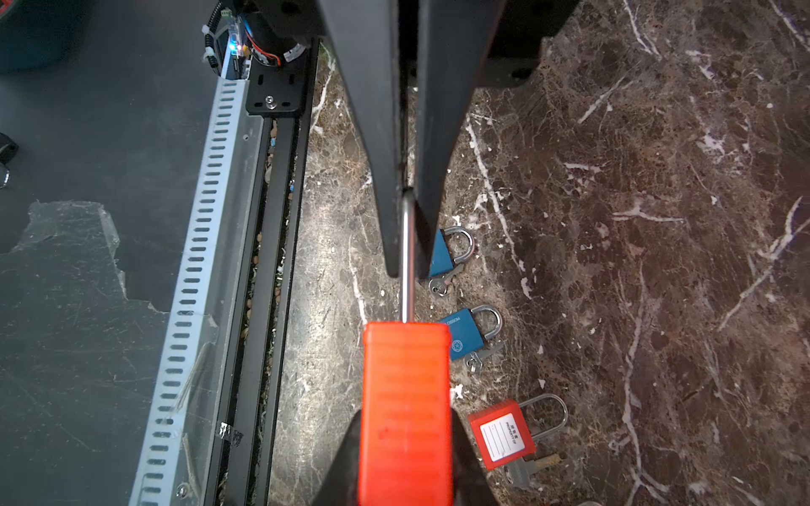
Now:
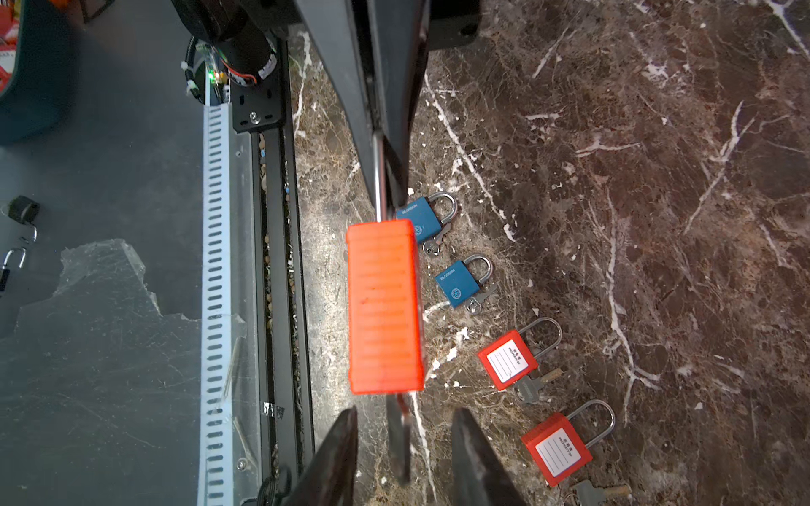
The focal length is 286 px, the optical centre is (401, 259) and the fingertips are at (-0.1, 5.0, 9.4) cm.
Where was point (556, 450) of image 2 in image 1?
out of view
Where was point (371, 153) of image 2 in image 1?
[399, 221]
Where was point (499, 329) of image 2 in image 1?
[497, 395]
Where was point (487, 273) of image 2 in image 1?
[494, 329]
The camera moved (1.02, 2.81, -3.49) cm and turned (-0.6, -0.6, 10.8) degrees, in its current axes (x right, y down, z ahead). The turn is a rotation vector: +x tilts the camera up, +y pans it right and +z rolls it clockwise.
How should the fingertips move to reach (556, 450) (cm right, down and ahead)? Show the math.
Same point in image 1: out of view, so can't triangulate
Depth ≈ 26.0 cm
Right of the camera ≈ 14.1 cm
Down from the camera ≈ 16.3 cm
Offset = (right, down, depth) - fingertips = (14.1, 16.3, 26.0) - (-0.1, 5.0, 9.4) = (14.2, 11.3, 16.6) cm
Between the fingers? no
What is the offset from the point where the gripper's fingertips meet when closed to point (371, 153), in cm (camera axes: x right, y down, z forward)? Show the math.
Same point in image 1: (399, 221)
Lens distortion: small
With the camera's turn undone = (399, 221) rotated by (0.6, 0.6, -10.8) degrees = (395, 219)
Disparity in y = 219 - 153 = 66 px
Pixels from centre = 219 - 259 = -40 px
Depth = (focal length × move down - pixels from centre × move ahead) / disparity = (286 × 2.81 - (-40) × (-3.49)) / 66 = (803.66 - 139.6) / 66 = 664.06 / 66 = 10.1 cm
Right of the camera ≈ -1.1 cm
Down from the camera ≈ -3.5 cm
Offset = (right, down, depth) - fingertips = (-1.1, -3.5, 10.1) - (-0.1, 5.0, 9.4) = (-1.0, -8.5, 0.7) cm
Between the fingers? no
